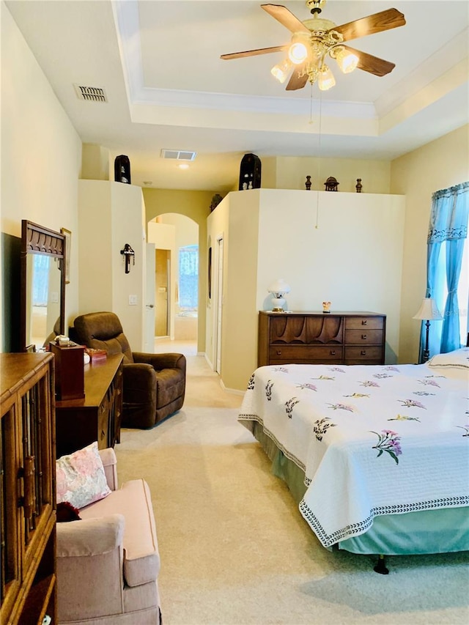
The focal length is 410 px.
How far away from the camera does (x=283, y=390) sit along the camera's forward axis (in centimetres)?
291

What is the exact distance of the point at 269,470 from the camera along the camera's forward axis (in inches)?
125

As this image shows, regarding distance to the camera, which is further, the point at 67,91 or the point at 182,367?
the point at 182,367

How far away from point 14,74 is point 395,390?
3.12m

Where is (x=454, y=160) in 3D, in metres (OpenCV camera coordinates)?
(2.23, -1.53, 4.20)

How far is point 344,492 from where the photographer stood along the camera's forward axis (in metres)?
1.94

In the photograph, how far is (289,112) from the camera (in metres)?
4.33

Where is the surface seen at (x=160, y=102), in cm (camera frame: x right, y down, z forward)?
(-74, -208, 411)

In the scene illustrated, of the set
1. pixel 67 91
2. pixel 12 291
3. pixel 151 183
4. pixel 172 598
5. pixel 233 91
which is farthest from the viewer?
pixel 151 183

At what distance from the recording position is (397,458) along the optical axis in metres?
2.00

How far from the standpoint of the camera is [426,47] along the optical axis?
3252 mm

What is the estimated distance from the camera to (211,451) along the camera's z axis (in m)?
3.50

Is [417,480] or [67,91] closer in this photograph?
[417,480]

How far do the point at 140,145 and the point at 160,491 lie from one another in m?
3.83

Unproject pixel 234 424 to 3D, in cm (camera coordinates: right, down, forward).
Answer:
(0, 112, 415)

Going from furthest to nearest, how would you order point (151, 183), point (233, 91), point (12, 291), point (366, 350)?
point (151, 183), point (366, 350), point (233, 91), point (12, 291)

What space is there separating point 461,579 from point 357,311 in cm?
348

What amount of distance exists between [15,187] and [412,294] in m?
4.31

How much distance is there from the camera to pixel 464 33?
3.04 metres

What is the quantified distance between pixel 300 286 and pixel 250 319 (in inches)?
28.9

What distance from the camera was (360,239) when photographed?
5152 millimetres

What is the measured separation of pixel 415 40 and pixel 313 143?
65.5 inches

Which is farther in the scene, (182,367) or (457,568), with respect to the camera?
(182,367)
